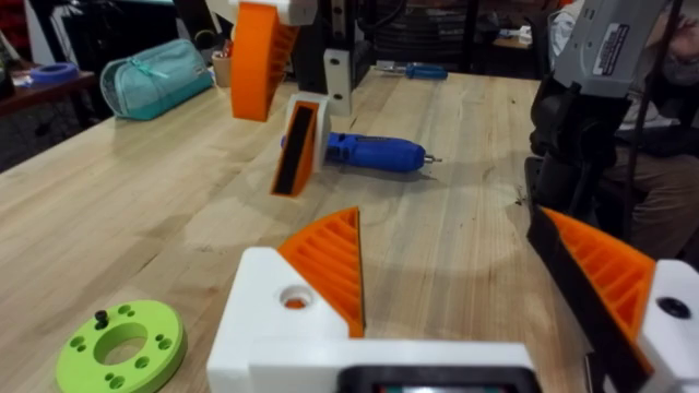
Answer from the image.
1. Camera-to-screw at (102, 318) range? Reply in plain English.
31.2 cm or so.
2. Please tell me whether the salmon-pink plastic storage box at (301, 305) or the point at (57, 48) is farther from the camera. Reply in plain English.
No salmon-pink plastic storage box in view, so I can't say.
